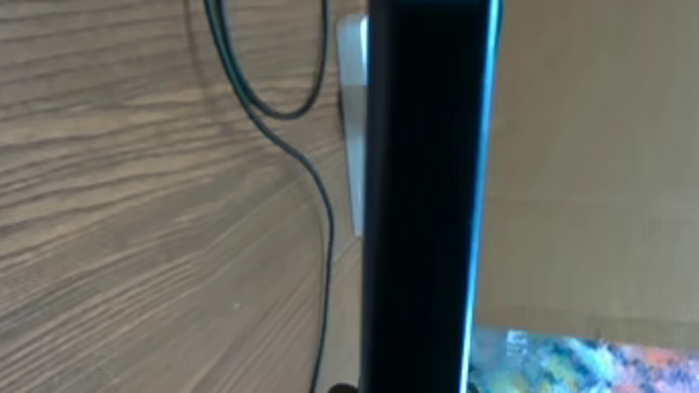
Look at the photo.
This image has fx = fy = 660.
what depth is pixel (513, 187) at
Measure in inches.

38.6 in

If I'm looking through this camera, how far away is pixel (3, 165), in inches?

10.1 in

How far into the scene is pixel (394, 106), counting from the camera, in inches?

2.1 in

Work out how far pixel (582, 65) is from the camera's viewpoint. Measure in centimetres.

90.2 cm

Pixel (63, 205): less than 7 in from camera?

no

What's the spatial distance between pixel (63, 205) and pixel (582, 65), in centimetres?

78.4 cm

